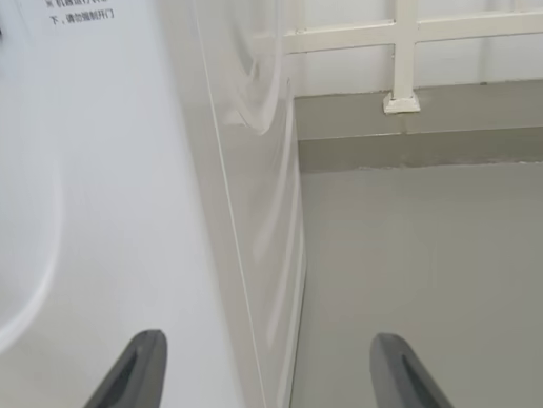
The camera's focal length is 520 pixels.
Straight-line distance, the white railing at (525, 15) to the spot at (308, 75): 38 cm.
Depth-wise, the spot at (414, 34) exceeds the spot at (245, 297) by 59 cm.
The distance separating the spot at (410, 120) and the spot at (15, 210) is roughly 79 cm.
